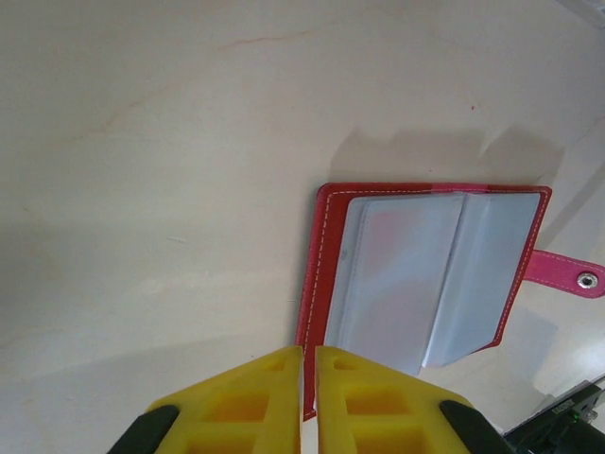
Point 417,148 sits 149mm from the camera.
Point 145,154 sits 97mm from the camera.
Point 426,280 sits 168mm from the camera.
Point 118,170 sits 95mm from the camera.
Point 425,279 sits 168mm from the camera.
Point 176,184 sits 104mm from the camera.
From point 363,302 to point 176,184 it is 87mm.
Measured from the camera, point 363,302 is 150mm away.
